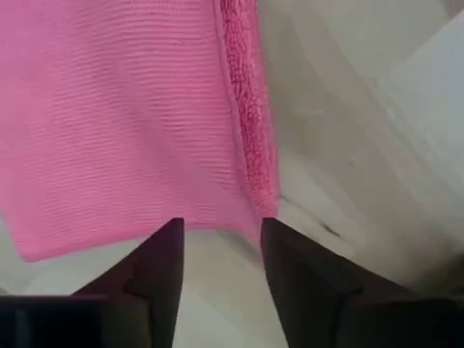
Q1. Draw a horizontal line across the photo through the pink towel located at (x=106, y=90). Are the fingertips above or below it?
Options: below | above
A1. below

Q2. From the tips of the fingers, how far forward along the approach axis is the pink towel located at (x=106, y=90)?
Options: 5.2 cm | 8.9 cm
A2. 5.2 cm

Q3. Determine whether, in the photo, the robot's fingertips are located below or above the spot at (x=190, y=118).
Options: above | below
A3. below

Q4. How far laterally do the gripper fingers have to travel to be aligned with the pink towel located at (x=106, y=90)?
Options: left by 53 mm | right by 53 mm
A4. left by 53 mm

